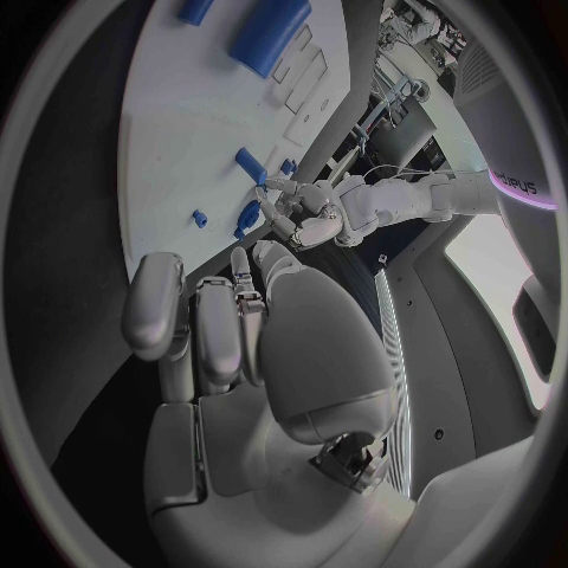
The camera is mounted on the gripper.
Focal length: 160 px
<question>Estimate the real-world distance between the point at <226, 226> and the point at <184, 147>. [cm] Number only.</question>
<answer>19.0</answer>
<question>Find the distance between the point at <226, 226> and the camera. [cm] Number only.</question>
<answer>27.9</answer>
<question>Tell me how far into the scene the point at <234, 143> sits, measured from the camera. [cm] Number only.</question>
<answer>13.6</answer>
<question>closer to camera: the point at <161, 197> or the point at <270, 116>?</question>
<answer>point at <161, 197></answer>
